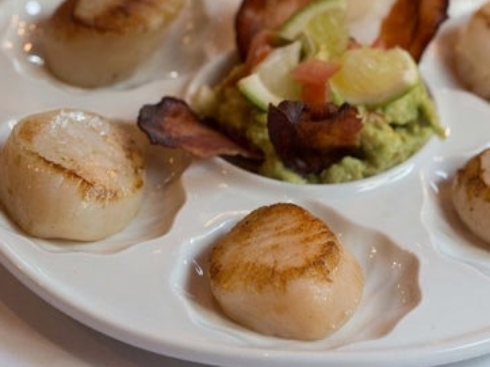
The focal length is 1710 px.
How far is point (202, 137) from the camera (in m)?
0.540
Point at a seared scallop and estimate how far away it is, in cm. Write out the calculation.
Position in the image: (286, 274)
Edge pixels: (214, 247), (358, 302)
Apparent size = √((358 − 214)² + (302 − 247)²) = 154 px
Physical size ≈ 4.5 cm
Distance = focal length × physical size ÷ apparent size = 1710 × 4.5 ÷ 154 = 50.0 cm
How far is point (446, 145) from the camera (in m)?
0.565
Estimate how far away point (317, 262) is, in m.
0.498
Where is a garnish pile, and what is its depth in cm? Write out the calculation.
Position in the image: (312, 87)
Edge pixels: (149, 136), (444, 19)
Apparent size = √((444 − 149)² + (136 − 19)²) = 317 px
Physical size ≈ 10.2 cm
Distance = focal length × physical size ÷ apparent size = 1710 × 10.2 ÷ 317 = 55.0 cm
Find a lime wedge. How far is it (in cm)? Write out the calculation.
Position in the image: (374, 76)
Edge pixels: (330, 83), (418, 69)
Apparent size = √((418 − 330)² + (83 − 69)²) = 89 px
Physical size ≈ 2.9 cm
Distance = focal length × physical size ÷ apparent size = 1710 × 2.9 ÷ 89 = 55.7 cm
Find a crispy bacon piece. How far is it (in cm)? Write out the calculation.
Position in the image: (187, 130)
Edge pixels: (140, 111), (260, 157)
Apparent size = √((260 − 140)² + (157 − 111)²) = 129 px
Physical size ≈ 4.1 cm
Distance = focal length × physical size ÷ apparent size = 1710 × 4.1 ÷ 129 = 54.3 cm
